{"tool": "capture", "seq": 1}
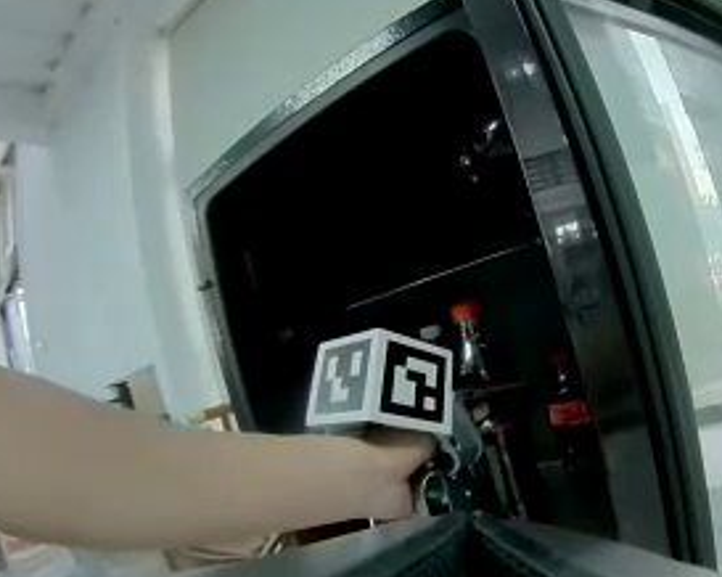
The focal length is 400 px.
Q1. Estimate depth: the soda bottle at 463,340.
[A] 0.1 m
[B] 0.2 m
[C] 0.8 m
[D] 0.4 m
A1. D

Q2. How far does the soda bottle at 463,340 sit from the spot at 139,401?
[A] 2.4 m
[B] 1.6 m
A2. B

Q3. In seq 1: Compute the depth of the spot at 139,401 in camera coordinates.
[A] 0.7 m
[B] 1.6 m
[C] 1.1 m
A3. B

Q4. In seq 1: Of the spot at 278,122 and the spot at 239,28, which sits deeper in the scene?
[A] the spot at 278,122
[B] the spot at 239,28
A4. B

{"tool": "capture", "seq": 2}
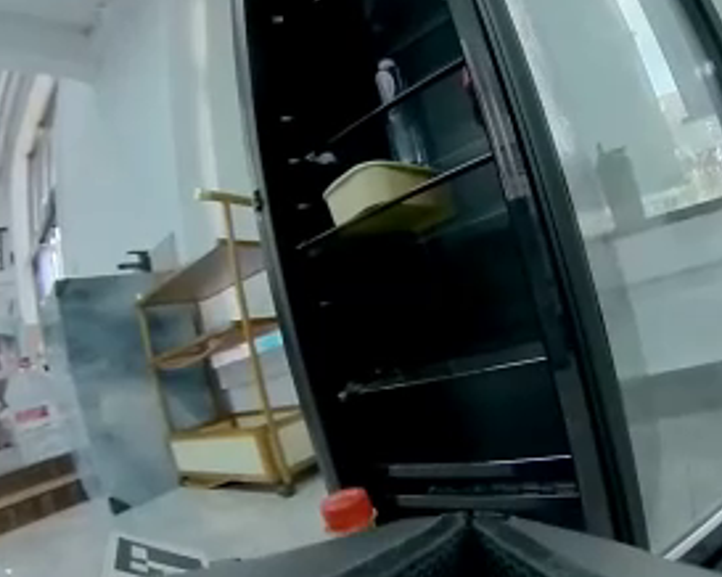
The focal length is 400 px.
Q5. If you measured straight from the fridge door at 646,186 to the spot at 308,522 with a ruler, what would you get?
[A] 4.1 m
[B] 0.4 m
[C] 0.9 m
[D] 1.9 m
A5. C

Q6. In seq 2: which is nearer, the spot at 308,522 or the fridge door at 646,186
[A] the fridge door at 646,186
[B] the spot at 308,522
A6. A

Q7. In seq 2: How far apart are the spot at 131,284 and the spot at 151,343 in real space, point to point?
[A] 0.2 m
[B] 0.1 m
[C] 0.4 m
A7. A

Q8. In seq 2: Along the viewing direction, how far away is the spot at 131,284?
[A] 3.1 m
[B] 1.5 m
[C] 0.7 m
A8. B

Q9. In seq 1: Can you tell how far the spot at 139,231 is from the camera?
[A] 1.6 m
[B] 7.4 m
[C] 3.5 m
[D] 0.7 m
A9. A

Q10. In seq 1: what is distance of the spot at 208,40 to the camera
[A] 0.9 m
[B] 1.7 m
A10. B

